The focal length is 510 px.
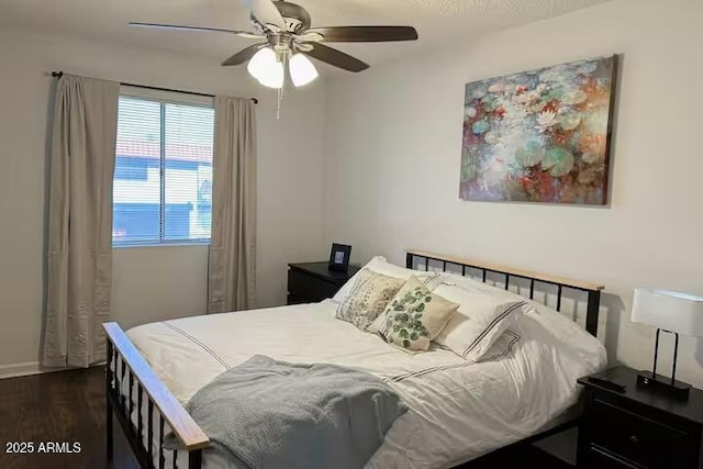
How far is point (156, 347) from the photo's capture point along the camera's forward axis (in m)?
2.47

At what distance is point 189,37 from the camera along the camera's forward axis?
3680mm

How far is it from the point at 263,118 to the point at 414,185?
1621mm

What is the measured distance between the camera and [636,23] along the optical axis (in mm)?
2580

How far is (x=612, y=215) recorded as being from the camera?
270 centimetres

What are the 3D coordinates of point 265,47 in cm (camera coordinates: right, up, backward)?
(-40, 87, -240)

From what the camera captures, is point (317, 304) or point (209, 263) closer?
point (317, 304)

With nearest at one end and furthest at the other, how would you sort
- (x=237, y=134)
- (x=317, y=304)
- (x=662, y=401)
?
(x=662, y=401), (x=317, y=304), (x=237, y=134)

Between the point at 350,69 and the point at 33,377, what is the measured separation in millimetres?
3173

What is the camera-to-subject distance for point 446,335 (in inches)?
104

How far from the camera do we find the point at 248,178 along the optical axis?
449 centimetres

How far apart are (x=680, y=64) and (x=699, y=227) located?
2.54ft

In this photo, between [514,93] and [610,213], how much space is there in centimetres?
92

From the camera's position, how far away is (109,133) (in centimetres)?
391

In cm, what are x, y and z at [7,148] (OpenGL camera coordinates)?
(-245, 61, -366)

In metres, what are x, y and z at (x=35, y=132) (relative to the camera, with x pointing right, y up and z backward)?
(-2.29, 0.74, -3.74)

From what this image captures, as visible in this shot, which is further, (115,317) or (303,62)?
(115,317)

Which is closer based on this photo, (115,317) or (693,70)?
(693,70)

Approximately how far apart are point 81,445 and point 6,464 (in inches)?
13.6

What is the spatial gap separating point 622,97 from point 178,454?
2.61 metres

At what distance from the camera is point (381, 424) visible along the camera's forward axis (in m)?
1.92

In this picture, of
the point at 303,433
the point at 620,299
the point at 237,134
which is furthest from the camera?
the point at 237,134

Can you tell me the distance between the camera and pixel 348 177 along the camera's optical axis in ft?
15.4
